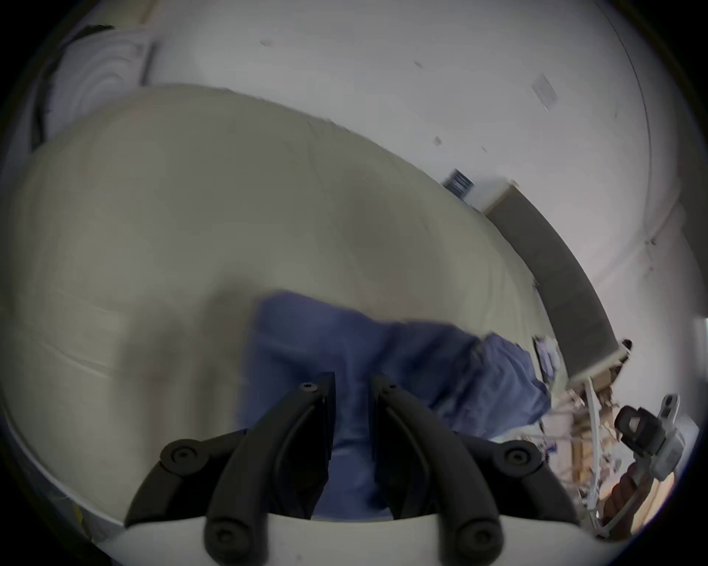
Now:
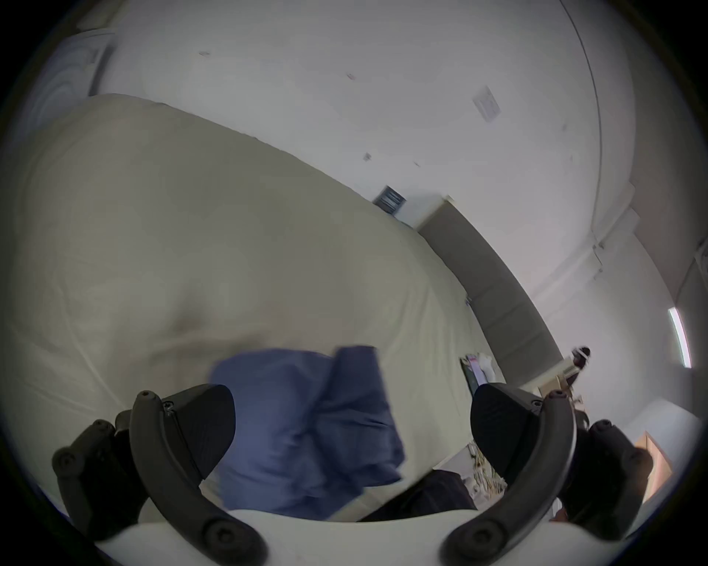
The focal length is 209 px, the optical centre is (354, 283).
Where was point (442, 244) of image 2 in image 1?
[510, 228]
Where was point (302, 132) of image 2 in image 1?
[372, 114]
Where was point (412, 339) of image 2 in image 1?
[502, 313]
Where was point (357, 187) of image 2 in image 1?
[429, 169]
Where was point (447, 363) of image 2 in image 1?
[524, 340]
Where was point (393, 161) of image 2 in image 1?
[461, 144]
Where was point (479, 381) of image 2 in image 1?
[546, 363]
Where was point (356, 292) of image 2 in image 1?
[458, 264]
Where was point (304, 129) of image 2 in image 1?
[375, 112]
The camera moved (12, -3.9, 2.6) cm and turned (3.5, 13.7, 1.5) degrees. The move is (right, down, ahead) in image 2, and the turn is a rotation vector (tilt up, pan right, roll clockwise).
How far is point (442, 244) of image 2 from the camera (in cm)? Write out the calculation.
Match in image 1: (510, 228)
Lens distortion: too large to triangulate
Estimated depth ≈ 116.4 cm
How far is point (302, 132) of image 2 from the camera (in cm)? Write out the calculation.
Match in image 1: (372, 114)
Lens distortion: too large to triangulate
Estimated depth ≈ 79.4 cm
